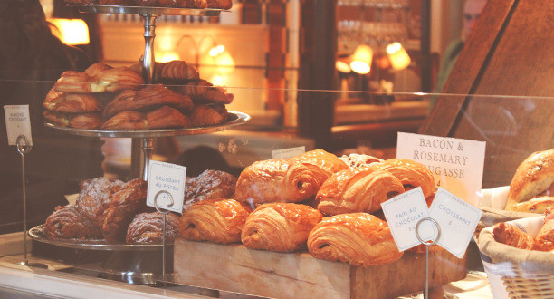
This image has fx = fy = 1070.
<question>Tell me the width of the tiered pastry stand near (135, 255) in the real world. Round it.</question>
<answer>approximately 0.3 metres</answer>
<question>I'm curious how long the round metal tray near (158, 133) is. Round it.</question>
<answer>approximately 0.3 metres</answer>
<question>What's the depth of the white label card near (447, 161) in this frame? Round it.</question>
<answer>approximately 1.6 metres</answer>
